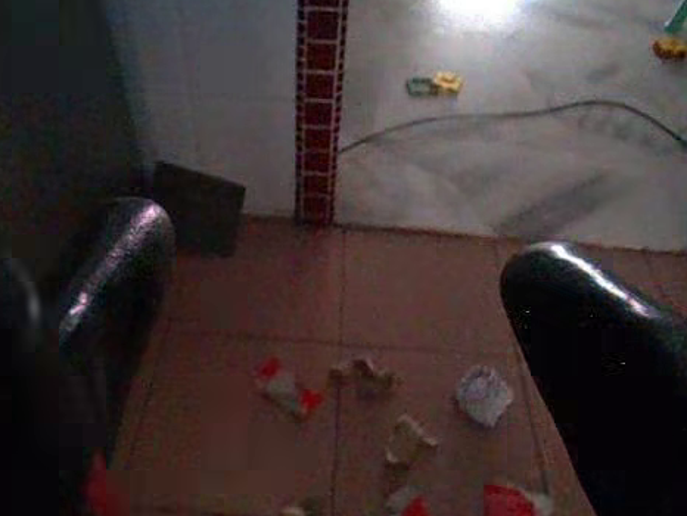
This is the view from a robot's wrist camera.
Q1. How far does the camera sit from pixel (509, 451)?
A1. 84 cm

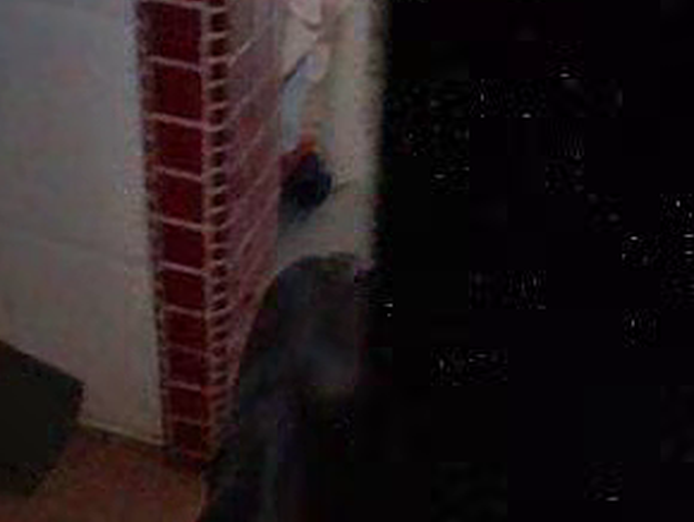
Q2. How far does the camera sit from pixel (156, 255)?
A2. 85 cm

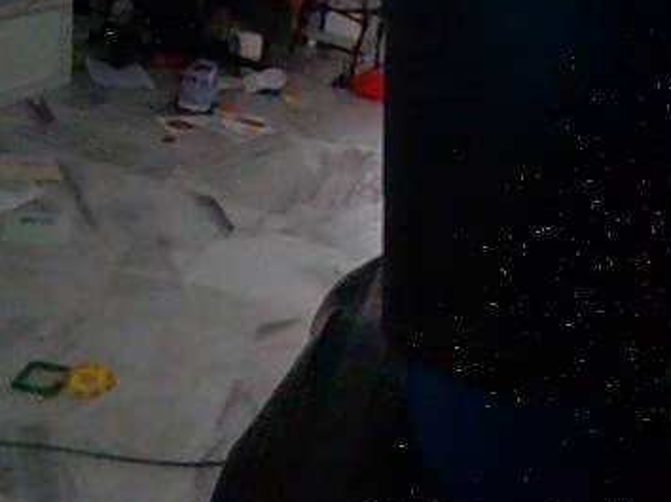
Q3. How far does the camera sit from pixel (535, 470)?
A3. 6 cm

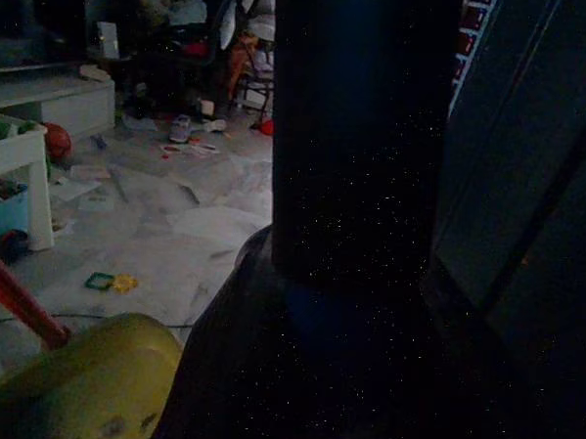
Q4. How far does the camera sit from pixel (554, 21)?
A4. 30 cm

